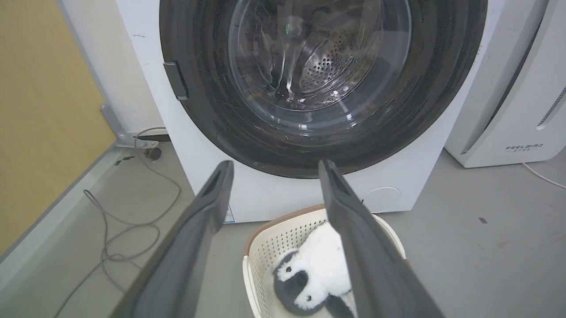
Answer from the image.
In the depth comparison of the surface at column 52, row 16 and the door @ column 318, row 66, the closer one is the door @ column 318, row 66.
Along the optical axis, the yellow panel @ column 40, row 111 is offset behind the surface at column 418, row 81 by 12.0 inches.
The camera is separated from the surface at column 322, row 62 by 16.3 inches.
